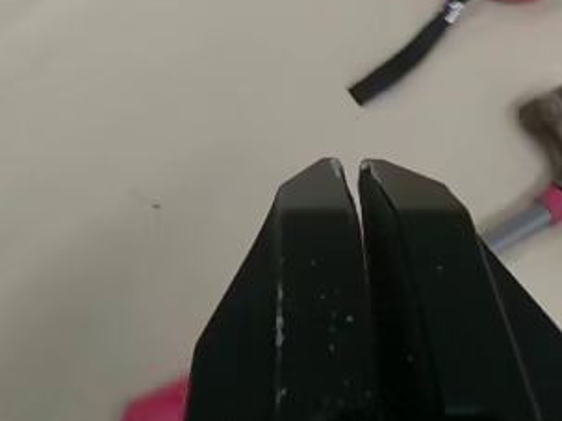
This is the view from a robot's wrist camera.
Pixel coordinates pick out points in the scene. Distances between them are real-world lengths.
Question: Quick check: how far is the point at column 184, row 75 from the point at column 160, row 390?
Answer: The distance is about 9.3 cm.

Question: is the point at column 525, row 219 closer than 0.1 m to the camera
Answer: no

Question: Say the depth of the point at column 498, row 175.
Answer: Maybe 24.2 cm.

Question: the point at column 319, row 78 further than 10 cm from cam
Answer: yes

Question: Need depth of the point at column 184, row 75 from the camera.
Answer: Its depth is about 22.4 cm.

